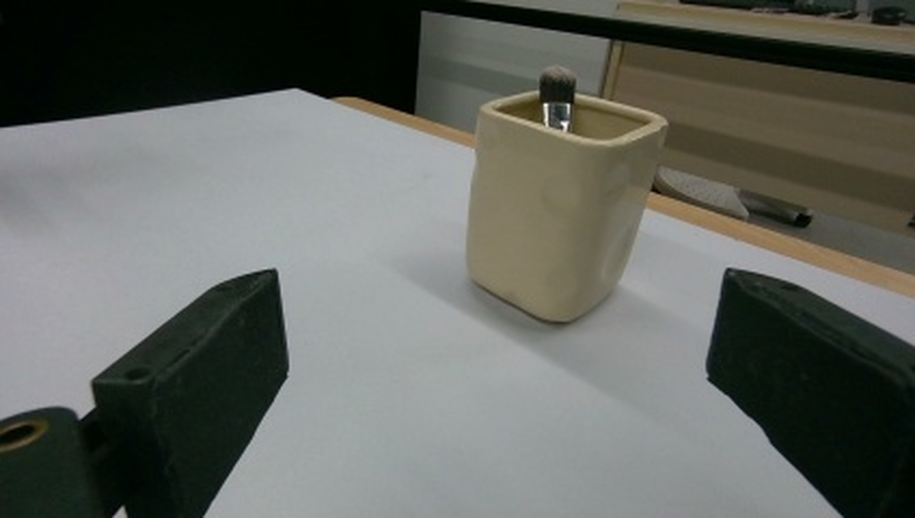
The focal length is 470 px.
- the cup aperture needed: 9.3 centimeters
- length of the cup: 13.0 centimeters
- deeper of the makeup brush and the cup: the makeup brush
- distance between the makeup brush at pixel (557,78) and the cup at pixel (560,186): 9.0 centimeters
